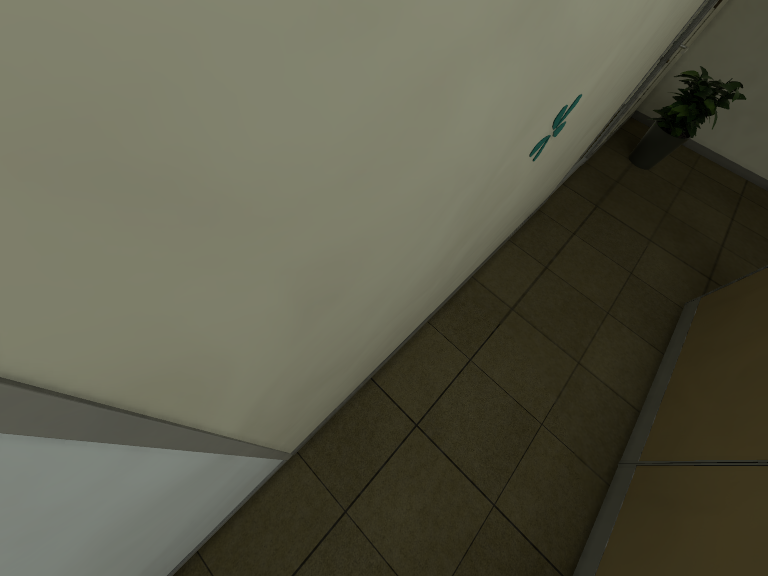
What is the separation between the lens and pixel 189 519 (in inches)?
32.21

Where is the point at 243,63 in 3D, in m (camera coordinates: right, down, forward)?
(-0.078, -0.124, 0.169)

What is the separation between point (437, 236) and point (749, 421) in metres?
1.582

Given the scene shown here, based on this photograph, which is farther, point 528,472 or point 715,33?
point 715,33

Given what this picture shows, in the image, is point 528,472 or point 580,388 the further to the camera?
point 580,388

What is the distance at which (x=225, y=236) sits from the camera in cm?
24.3

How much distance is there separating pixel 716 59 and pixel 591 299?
297.9 cm

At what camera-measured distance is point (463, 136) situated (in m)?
0.455

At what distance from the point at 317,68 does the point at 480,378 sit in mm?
1807

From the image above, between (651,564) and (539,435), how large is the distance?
0.587m

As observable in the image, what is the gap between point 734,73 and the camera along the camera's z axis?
292.9 centimetres

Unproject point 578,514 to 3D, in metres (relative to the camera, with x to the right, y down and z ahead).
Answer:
(0.951, 1.107, 1.495)

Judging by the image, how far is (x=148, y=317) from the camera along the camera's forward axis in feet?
0.790

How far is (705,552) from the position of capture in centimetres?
102.9

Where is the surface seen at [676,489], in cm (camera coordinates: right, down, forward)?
(121.8, 83.9, 127.3)

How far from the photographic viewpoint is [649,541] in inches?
47.50

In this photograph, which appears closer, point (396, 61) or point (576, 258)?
point (396, 61)

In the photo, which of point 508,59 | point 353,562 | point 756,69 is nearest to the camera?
point 508,59

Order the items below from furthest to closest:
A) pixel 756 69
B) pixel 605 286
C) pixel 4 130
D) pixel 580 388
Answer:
pixel 756 69 > pixel 605 286 > pixel 580 388 > pixel 4 130

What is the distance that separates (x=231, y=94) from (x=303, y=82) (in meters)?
0.051

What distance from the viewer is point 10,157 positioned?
0.128 metres

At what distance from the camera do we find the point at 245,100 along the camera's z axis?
18.4 centimetres

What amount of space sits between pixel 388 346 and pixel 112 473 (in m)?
1.111
